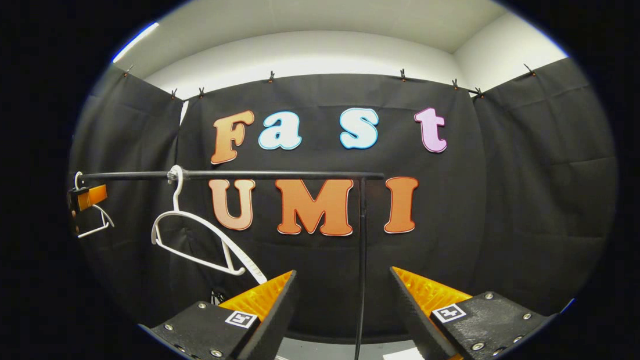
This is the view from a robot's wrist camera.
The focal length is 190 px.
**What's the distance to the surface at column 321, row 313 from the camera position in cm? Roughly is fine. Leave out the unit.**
87

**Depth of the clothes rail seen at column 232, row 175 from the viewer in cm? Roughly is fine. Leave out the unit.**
32

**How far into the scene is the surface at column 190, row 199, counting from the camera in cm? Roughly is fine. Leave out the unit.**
96

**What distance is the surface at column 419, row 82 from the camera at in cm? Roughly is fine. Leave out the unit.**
94

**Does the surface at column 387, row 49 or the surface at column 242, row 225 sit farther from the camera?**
surface at column 387, row 49

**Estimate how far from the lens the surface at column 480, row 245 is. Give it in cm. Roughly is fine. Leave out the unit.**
73

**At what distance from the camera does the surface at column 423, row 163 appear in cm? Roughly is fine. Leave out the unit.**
86

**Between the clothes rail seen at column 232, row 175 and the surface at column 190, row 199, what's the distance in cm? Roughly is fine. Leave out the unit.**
93

